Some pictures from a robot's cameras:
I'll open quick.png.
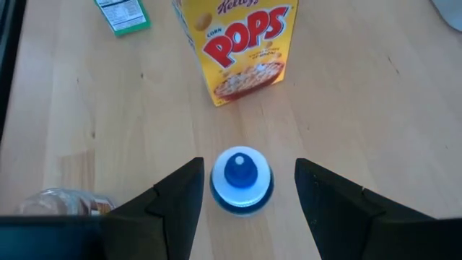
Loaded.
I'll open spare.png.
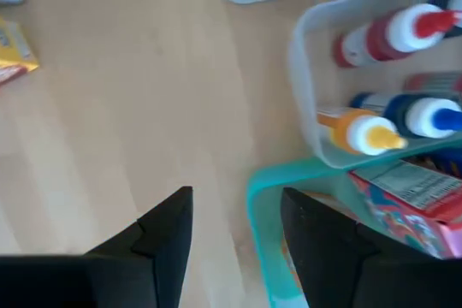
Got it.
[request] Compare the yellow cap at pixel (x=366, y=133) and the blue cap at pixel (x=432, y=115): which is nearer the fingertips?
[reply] The yellow cap
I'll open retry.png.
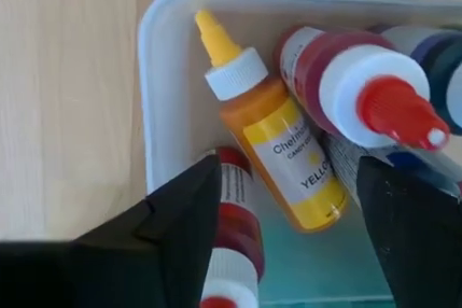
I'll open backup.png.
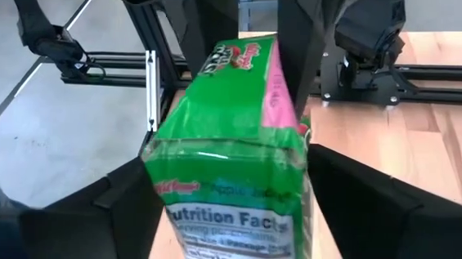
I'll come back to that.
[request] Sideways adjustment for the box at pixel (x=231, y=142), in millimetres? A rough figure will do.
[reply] Left by 7 mm
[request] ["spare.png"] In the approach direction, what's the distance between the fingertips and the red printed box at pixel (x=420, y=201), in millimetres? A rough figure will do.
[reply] 76 mm
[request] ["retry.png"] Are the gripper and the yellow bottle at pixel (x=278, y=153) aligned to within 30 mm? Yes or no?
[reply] Yes
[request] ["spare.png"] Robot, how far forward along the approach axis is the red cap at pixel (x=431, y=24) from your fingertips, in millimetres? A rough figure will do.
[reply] 92 mm
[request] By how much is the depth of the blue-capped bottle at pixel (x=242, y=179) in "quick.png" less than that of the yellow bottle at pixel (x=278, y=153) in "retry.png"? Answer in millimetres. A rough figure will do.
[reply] 59 mm
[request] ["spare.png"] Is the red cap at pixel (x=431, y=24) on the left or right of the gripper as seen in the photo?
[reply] Right
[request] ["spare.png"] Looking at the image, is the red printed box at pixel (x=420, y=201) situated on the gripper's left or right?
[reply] Right
